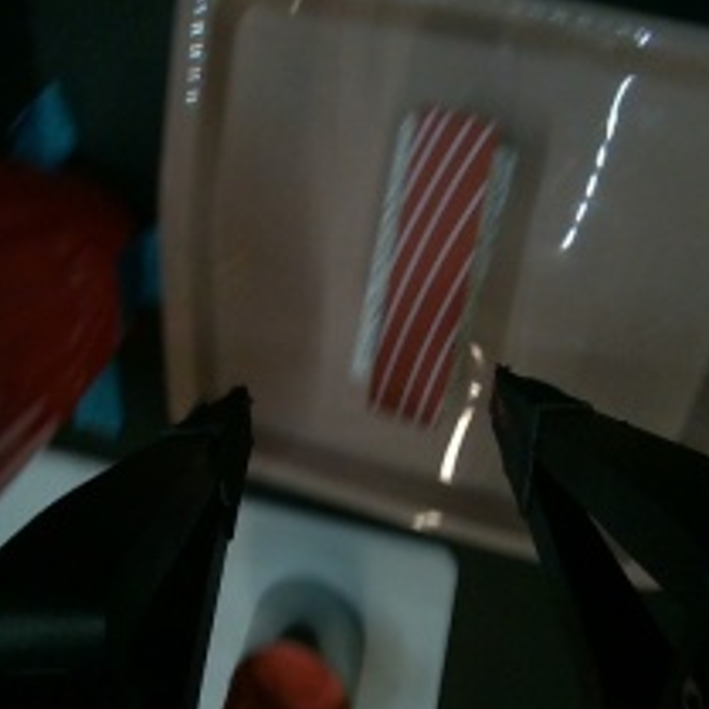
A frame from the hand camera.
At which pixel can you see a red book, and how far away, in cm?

I'd need a view that shows the red book, and this one doesn't.

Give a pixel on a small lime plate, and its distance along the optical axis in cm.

I can't tell, because I don't see any small lime plate.

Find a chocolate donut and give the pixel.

I don't see a chocolate donut.

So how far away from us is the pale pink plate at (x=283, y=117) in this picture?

Approx. 20.1 centimetres

